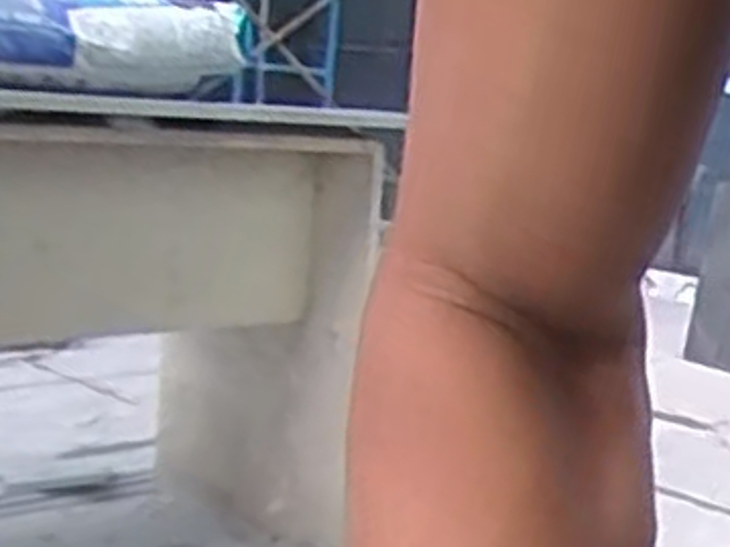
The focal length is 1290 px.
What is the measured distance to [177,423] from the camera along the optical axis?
2364 millimetres

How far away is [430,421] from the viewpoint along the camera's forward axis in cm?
31.4

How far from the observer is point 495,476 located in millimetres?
305

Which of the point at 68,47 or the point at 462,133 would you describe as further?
the point at 68,47

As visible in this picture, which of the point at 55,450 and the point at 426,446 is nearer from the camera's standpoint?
the point at 426,446

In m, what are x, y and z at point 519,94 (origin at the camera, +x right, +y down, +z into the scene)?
(0.034, -0.039, 0.283)

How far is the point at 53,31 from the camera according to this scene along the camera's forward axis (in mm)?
1526

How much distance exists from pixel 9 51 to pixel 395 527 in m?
1.303

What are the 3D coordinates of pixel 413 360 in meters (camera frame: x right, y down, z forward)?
(0.012, 0.022, 0.323)

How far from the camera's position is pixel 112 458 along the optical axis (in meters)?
2.580

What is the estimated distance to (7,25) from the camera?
150.8 centimetres

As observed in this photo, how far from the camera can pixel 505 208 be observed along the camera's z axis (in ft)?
0.988

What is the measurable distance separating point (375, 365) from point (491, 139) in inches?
2.75

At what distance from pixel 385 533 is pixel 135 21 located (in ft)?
4.564

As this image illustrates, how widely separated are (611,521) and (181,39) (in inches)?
55.76

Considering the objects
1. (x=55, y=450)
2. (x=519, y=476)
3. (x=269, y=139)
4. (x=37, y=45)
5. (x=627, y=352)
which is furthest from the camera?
(x=55, y=450)

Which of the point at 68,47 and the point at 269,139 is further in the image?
the point at 269,139

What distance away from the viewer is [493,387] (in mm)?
315

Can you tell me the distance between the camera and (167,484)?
2.338 metres

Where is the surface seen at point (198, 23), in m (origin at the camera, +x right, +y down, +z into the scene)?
(-0.216, -0.325, 1.692)

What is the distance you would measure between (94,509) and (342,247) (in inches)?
31.91

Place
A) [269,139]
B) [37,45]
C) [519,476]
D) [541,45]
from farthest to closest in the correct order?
1. [269,139]
2. [37,45]
3. [519,476]
4. [541,45]

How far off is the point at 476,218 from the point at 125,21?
4.488 ft
